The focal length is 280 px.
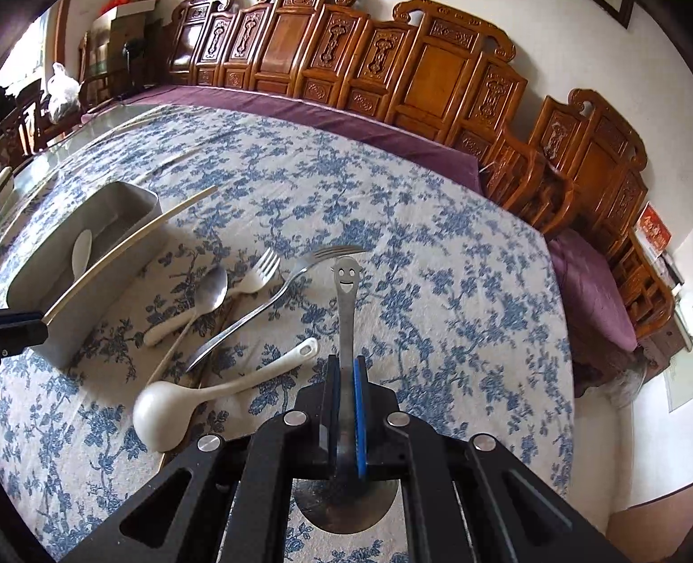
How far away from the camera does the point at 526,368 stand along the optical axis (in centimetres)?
26.7

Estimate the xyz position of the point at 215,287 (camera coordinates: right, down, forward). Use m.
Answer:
(-0.113, 0.004, 0.220)

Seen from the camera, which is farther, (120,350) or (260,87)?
(260,87)

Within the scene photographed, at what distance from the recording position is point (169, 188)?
324 mm

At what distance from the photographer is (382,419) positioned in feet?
0.263

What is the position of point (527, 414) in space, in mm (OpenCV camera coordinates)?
(200, 143, 229)

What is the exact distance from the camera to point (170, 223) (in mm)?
284

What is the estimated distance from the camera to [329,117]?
0.902 m

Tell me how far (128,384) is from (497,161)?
110.0cm

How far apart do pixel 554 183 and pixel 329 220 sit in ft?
2.198

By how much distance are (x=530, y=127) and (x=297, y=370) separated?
1272 millimetres

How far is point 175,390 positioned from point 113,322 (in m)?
0.114

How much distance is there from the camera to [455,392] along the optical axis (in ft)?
0.763

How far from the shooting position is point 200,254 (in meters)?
0.267

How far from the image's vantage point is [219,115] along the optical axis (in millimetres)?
522

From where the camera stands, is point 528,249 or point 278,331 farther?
point 528,249

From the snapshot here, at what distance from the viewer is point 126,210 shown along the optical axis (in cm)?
26.4

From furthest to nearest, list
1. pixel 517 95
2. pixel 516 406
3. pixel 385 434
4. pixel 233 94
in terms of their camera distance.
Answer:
pixel 233 94 → pixel 517 95 → pixel 516 406 → pixel 385 434

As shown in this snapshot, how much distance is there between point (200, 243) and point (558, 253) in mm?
876

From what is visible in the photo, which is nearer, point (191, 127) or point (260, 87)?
point (191, 127)

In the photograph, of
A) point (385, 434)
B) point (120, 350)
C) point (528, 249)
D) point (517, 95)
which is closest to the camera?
point (385, 434)

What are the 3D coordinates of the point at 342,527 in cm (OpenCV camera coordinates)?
(-0.1, 9.8, 7.7)

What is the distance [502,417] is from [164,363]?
1.058ft
